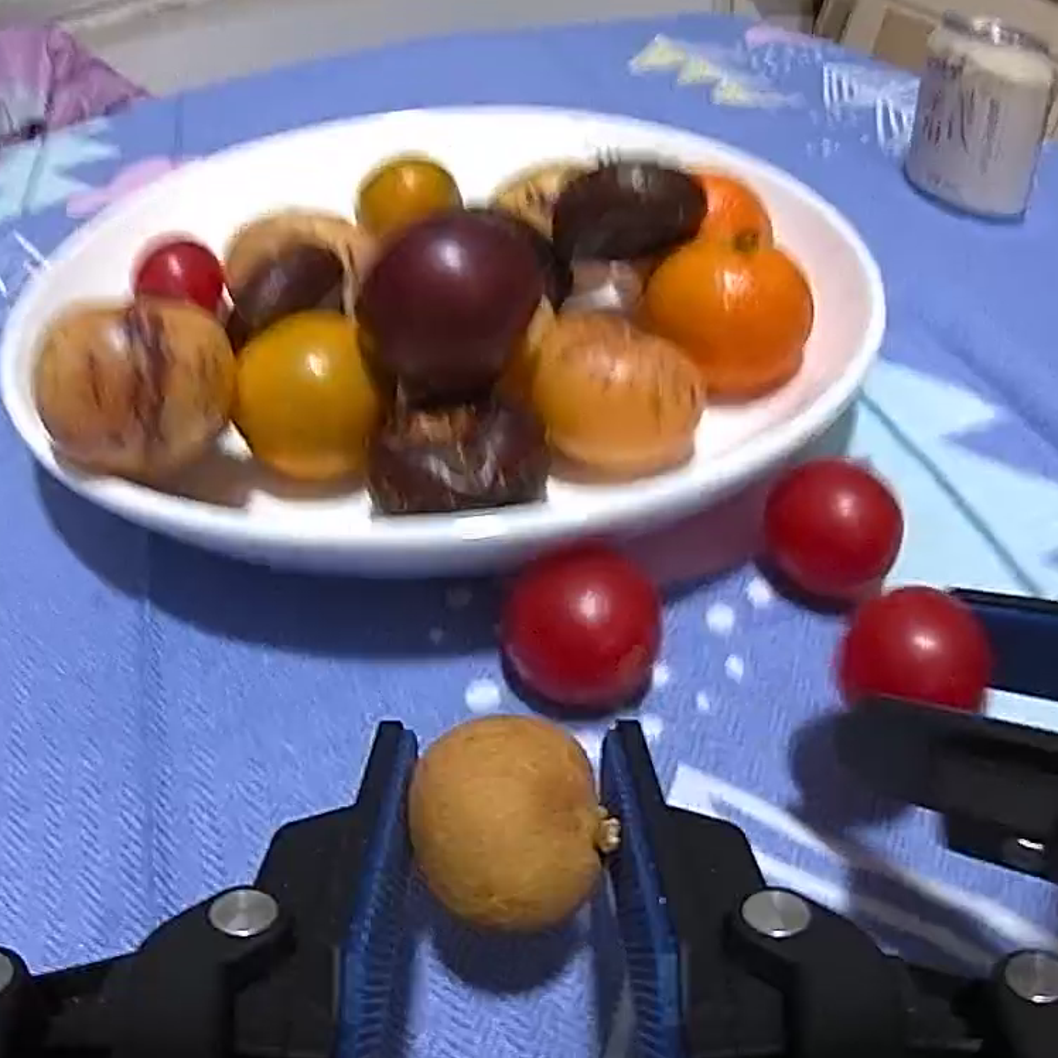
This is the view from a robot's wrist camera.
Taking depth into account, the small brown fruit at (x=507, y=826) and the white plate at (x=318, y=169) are 29.2 centimeters apart.
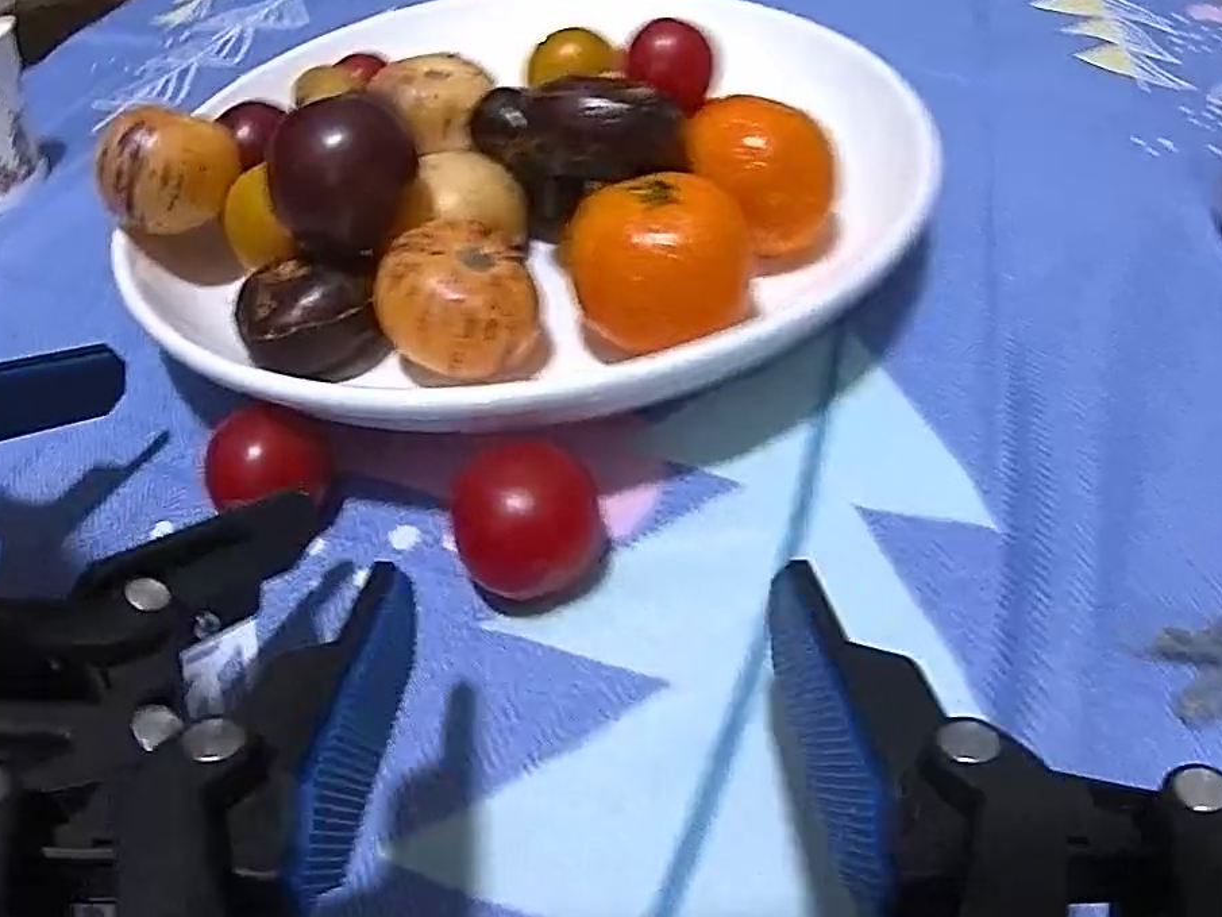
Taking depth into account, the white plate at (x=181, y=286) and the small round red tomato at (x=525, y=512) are 13.9 centimeters apart.
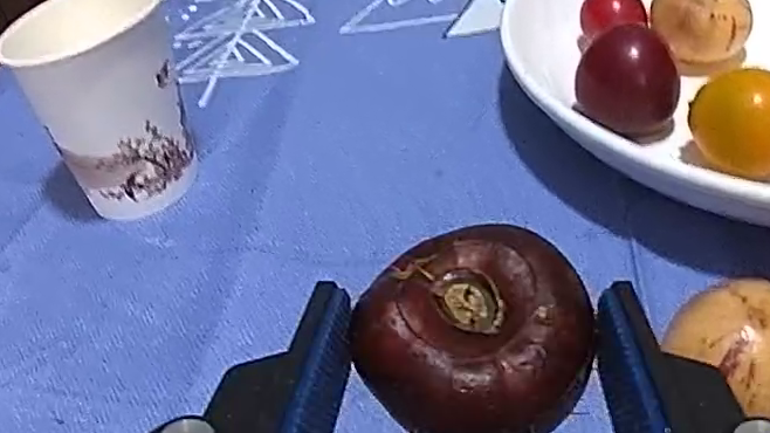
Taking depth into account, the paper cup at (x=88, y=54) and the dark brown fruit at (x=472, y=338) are 18.7 centimeters apart.
